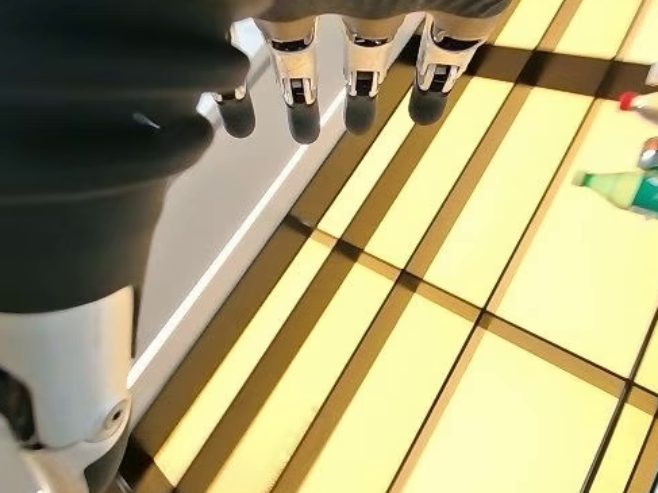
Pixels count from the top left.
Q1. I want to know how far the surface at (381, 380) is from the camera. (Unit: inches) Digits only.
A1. 32.9

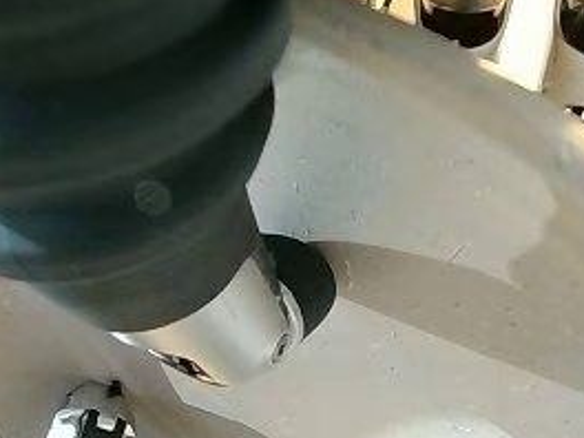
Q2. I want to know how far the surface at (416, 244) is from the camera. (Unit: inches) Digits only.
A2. 4.5

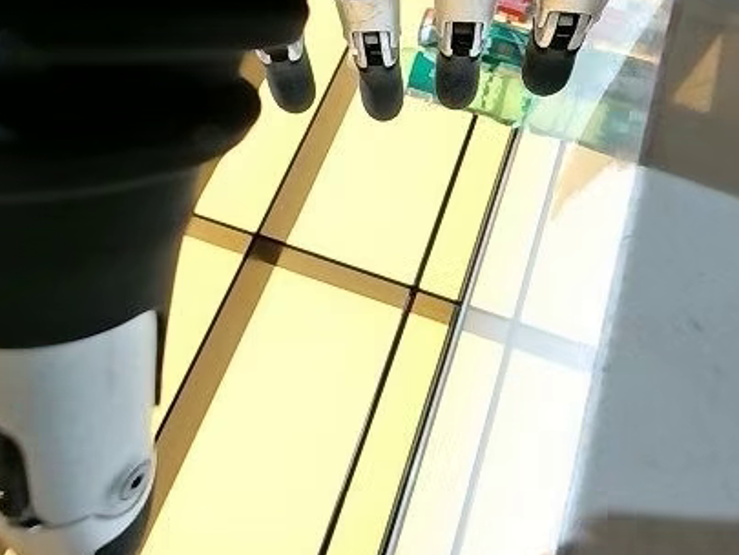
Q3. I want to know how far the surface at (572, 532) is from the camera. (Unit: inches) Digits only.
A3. 3.3

